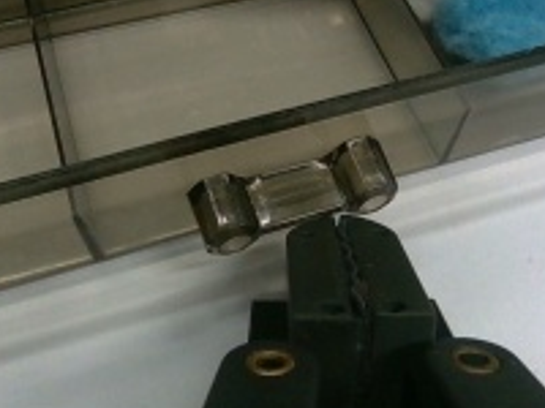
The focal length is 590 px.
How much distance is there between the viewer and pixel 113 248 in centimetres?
11.5

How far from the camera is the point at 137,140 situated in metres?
0.130

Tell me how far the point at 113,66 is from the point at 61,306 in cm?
5.9

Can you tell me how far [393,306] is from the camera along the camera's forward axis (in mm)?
68

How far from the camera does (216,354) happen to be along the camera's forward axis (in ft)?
0.349

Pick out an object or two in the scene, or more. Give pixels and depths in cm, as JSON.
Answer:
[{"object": "smoky drawer", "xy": [113, 180], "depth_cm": 8.6}]

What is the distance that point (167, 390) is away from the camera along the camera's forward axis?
103mm

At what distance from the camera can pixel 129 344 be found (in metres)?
0.107

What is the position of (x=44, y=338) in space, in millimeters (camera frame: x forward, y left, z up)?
(108, 42, -25)

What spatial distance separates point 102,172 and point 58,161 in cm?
4.9

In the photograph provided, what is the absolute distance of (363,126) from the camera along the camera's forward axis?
93 millimetres

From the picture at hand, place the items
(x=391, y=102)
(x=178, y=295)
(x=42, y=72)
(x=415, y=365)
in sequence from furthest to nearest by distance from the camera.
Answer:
(x=42, y=72) > (x=178, y=295) > (x=391, y=102) > (x=415, y=365)

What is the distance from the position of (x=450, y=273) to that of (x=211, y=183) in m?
0.054

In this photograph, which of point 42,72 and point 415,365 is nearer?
point 415,365

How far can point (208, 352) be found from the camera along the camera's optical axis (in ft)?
0.350

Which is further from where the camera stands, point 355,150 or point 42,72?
point 42,72

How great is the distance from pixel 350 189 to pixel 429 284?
3.4 centimetres

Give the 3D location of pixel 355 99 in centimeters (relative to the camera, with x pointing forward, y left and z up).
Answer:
(8.9, -1.2, 1.5)
